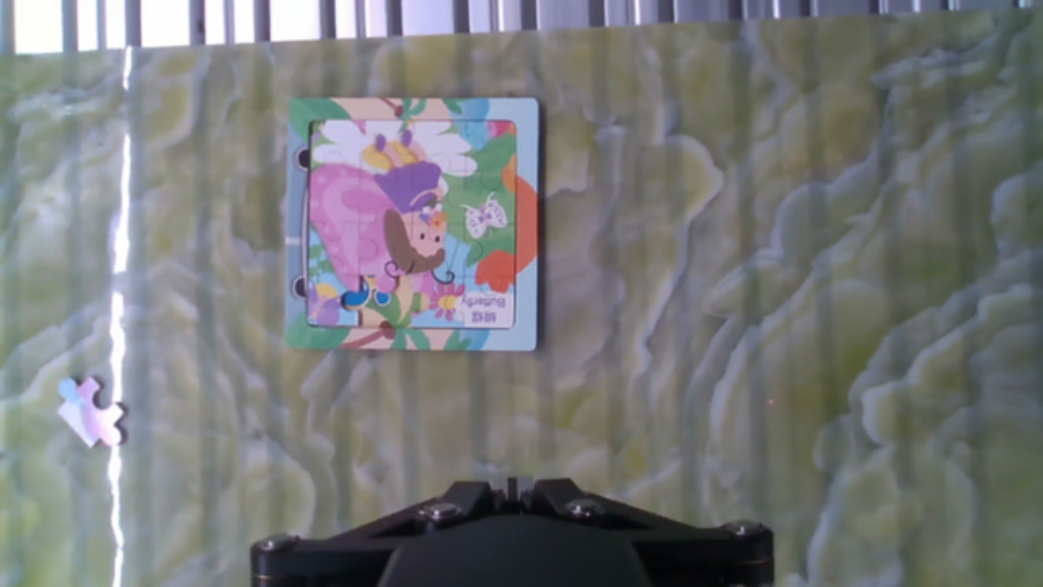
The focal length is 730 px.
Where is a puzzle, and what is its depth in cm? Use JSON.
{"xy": [92, 421], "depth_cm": 44.1}
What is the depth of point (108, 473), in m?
0.44
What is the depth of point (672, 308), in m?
0.43
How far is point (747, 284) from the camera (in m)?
0.42
